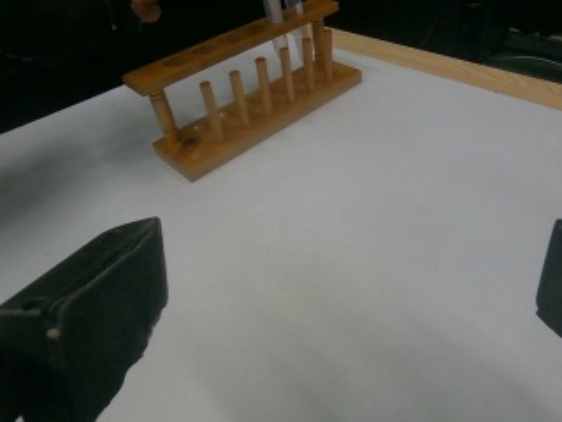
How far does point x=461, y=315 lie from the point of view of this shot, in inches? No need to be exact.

9

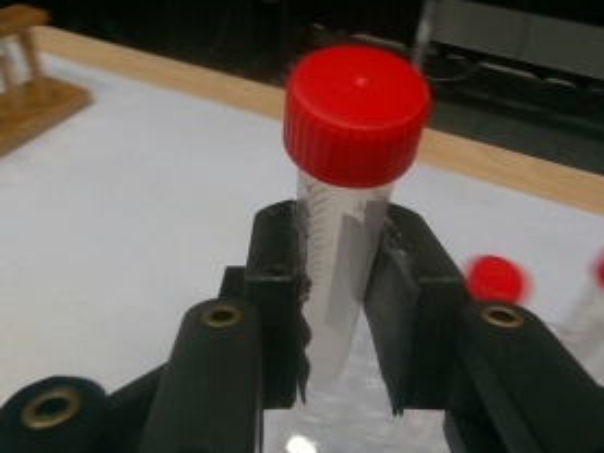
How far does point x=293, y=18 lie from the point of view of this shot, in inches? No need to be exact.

69

